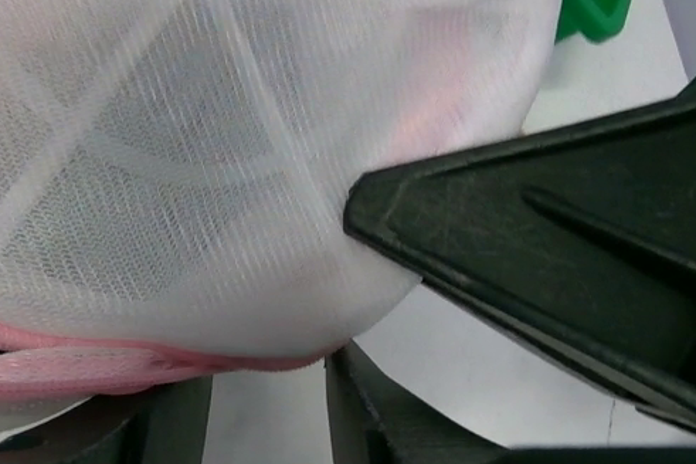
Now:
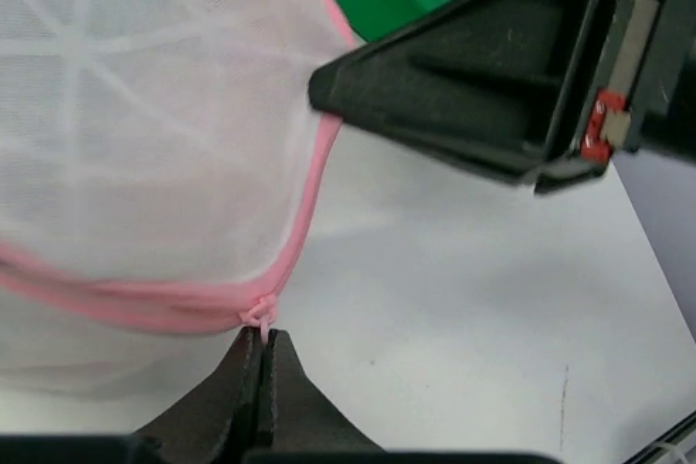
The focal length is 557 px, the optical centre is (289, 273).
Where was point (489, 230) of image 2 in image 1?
hidden
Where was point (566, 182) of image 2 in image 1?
moved
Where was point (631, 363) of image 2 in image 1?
hidden
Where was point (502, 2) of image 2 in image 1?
moved
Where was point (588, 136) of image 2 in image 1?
out of view
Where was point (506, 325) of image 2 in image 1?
hidden
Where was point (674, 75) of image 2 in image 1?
out of view
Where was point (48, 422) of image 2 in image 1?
out of view
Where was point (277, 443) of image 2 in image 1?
on the gripper
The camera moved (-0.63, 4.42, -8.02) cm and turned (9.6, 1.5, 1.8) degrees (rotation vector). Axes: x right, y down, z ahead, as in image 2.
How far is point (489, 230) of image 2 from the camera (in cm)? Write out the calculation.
Same point in image 1: hidden, so can't triangulate
Estimated depth ≈ 44.4 cm
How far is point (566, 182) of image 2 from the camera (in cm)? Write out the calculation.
Same point in image 1: it moved, so can't triangulate
Estimated depth ≈ 19.0 cm
